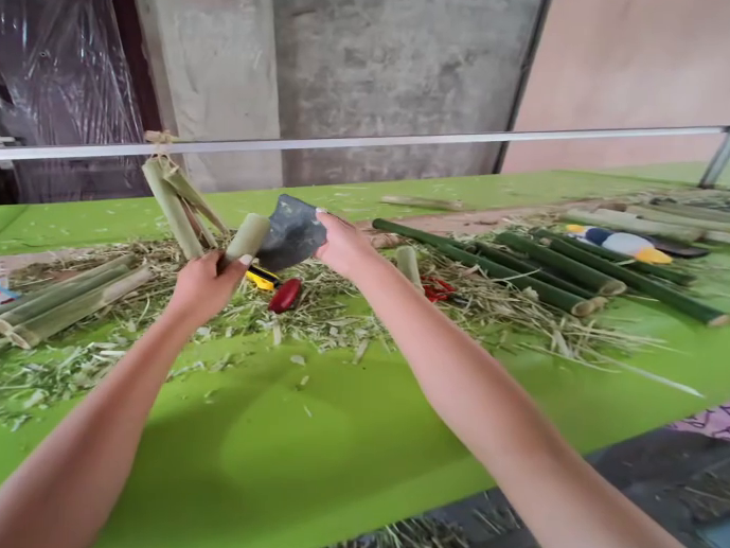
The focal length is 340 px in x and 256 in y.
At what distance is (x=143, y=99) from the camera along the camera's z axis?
149.6cm

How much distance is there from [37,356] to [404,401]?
0.399 m

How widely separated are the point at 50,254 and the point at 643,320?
994mm

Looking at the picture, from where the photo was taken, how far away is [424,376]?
1.075 feet

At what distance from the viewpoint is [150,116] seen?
1535mm

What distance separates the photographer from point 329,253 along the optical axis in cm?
39.7

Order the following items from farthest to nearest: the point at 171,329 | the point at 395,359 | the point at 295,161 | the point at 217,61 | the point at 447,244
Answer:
the point at 295,161 → the point at 217,61 → the point at 447,244 → the point at 395,359 → the point at 171,329

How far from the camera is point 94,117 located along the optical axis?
1457mm

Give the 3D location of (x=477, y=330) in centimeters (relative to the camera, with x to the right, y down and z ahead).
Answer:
(13.0, 8.7, 45.9)

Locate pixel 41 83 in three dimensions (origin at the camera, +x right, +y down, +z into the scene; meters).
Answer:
(-1.572, -1.243, 1.247)

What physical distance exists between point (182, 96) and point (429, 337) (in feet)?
5.830

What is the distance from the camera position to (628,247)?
28.13 inches

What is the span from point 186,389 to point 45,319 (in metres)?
0.225

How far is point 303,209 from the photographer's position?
0.435 metres

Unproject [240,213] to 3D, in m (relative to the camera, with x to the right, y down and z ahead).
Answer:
(-0.380, -0.245, 0.966)

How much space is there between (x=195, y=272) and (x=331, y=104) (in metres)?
2.338

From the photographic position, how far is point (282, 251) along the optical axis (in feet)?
1.382

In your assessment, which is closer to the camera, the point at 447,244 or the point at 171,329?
the point at 171,329

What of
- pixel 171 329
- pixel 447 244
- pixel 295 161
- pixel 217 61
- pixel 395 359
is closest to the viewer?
pixel 171 329

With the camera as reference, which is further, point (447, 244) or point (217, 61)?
point (217, 61)

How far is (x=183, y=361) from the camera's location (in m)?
0.350

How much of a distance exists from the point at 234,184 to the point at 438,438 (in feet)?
6.118
